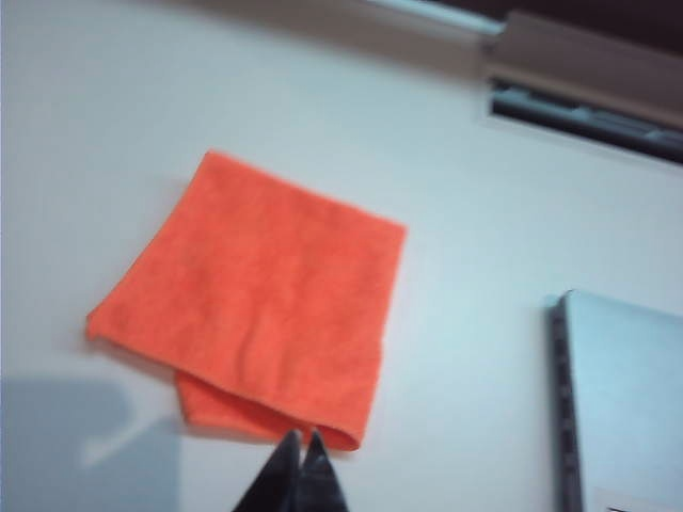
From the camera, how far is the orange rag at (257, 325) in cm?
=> 29.5 centimetres
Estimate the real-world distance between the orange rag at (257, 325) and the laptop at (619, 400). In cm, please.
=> 23.0 centimetres
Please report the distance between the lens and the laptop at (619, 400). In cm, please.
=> 30.5 centimetres
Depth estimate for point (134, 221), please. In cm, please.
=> 33.6 centimetres
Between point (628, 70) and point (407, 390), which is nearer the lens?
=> Point (407, 390)
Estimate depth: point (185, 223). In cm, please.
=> 32.3 centimetres
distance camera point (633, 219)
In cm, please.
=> 43.1 centimetres
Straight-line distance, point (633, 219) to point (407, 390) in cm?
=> 27.6 centimetres
